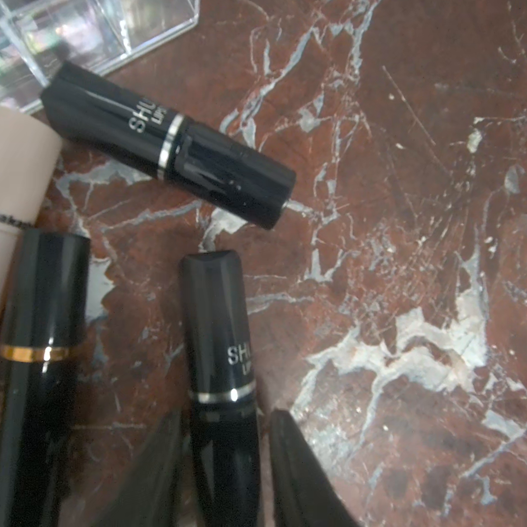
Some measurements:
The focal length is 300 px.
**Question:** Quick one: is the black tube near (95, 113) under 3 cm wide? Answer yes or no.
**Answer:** yes

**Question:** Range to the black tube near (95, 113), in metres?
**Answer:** 0.09 m

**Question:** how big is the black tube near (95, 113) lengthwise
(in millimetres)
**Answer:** 76 mm

